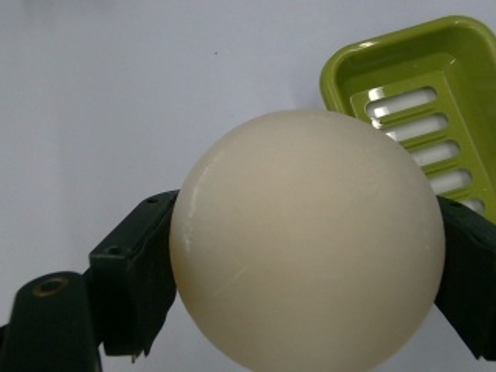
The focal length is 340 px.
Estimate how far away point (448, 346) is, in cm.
17.6
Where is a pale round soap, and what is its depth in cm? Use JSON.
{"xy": [307, 241], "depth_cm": 7.2}
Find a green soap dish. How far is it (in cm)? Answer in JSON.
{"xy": [420, 81], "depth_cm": 19.7}
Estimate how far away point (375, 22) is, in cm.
21.8
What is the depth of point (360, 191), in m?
0.073
